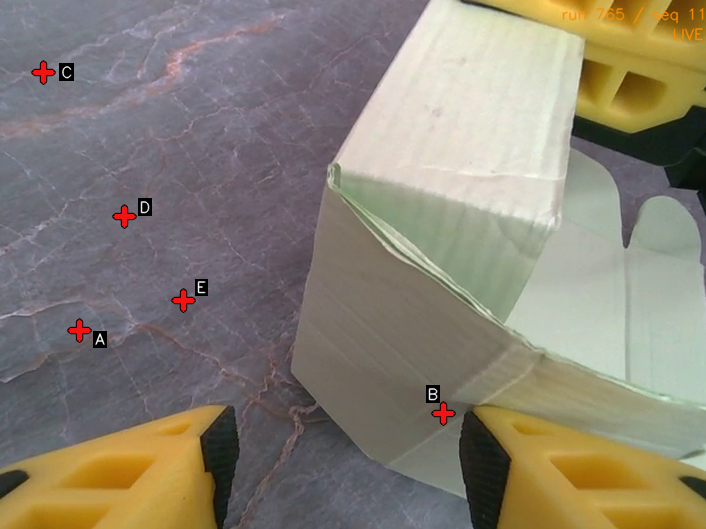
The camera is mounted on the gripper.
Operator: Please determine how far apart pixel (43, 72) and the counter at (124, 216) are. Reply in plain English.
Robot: About 8.8cm apart.
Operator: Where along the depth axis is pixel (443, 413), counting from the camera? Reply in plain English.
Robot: Roughly 9.9cm from the viewpoint.
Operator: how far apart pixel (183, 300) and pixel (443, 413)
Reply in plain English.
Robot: About 10.9cm, straight-line.
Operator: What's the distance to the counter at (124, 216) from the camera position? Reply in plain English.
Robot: I'd estimate 17.5cm.
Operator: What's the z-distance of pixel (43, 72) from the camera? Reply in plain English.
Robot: Roughly 19.8cm from the viewpoint.
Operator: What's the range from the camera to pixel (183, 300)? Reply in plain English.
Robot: Depth: 16.6cm.
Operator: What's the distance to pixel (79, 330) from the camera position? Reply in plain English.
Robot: 15.0cm from the camera.
